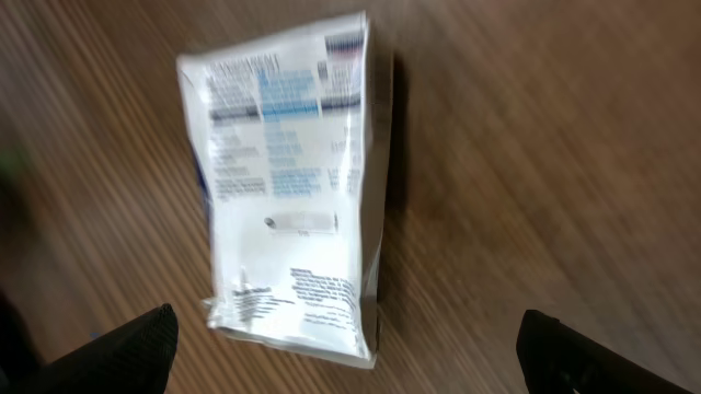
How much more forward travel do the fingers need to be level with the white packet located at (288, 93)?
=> 0.040 metres
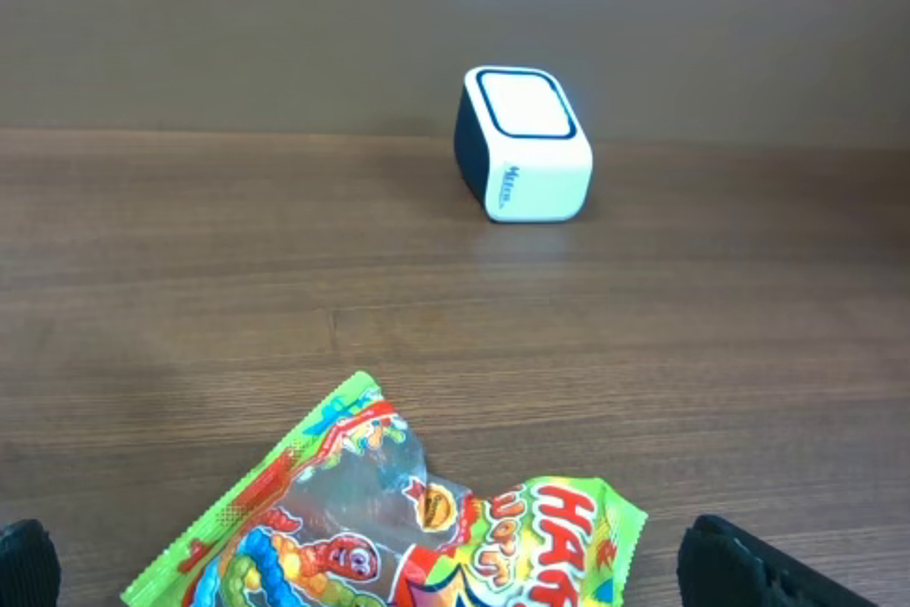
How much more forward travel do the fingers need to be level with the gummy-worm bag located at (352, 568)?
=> 0.075 metres
